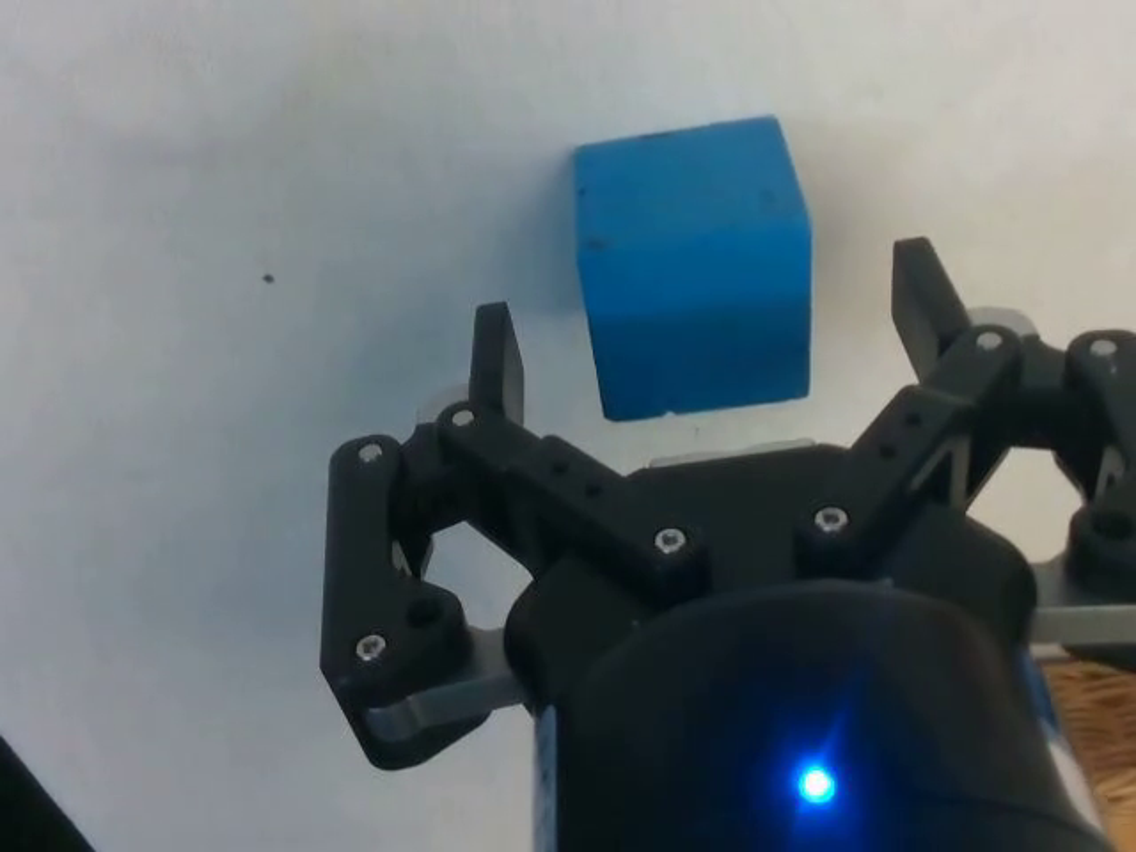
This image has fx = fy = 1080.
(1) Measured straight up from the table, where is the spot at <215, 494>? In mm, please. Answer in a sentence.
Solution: It's 0 millimetres up.
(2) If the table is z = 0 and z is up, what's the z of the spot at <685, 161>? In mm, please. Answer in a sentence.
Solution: It's 16 millimetres up.
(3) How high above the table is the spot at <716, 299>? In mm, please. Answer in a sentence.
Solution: Its height is 50 millimetres.
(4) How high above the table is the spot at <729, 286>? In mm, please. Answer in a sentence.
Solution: Its height is 49 millimetres.
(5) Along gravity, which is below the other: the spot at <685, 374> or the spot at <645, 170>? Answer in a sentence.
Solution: It's the spot at <645, 170>.
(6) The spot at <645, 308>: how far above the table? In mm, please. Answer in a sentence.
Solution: It's 49 millimetres up.
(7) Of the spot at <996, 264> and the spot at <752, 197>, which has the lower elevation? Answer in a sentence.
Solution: The spot at <996, 264> is lower.
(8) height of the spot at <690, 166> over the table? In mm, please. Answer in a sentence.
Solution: Its height is 19 millimetres.
